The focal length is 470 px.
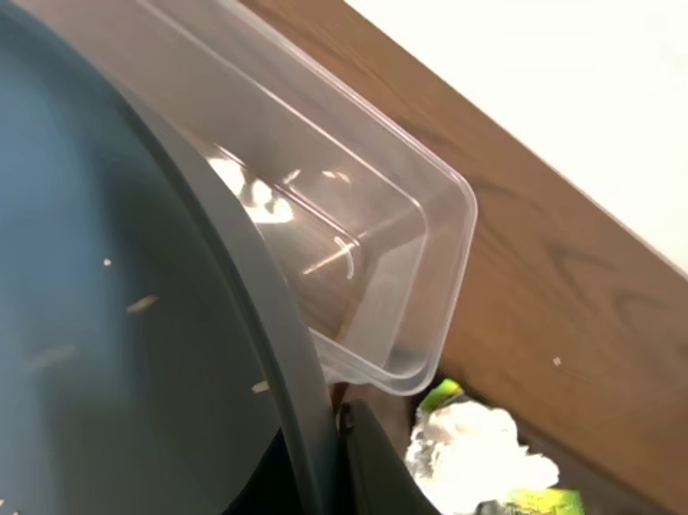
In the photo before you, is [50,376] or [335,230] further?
[335,230]

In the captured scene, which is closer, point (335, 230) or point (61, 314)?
point (61, 314)

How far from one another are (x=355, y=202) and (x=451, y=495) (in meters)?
0.192

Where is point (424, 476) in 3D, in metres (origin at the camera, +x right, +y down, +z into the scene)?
(0.050, 0.137, 0.292)

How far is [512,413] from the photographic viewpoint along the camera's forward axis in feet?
1.180

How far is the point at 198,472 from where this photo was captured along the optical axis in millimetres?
124

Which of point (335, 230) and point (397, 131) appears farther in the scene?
point (335, 230)

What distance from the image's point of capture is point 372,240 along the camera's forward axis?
0.320m

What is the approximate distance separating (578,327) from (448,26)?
11.76 inches

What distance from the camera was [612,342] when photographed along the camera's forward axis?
45.6 cm

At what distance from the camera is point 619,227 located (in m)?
0.536

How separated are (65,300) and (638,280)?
55.5 cm

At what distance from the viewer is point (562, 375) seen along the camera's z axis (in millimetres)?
404

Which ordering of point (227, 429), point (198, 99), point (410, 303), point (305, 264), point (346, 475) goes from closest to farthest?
point (346, 475), point (227, 429), point (410, 303), point (198, 99), point (305, 264)

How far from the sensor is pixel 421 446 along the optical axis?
0.296 m

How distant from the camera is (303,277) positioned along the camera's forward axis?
0.306 meters

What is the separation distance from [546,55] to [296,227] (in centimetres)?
28.0

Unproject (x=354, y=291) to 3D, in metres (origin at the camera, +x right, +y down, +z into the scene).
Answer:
(0.006, 0.023, 0.317)

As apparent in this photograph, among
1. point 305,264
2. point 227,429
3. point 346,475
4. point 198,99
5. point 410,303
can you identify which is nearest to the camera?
point 346,475

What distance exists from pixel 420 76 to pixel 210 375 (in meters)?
0.401

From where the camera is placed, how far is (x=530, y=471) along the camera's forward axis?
0.302 m

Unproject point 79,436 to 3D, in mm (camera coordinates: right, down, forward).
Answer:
(-81, 55, 138)

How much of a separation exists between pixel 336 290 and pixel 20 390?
19.8 centimetres
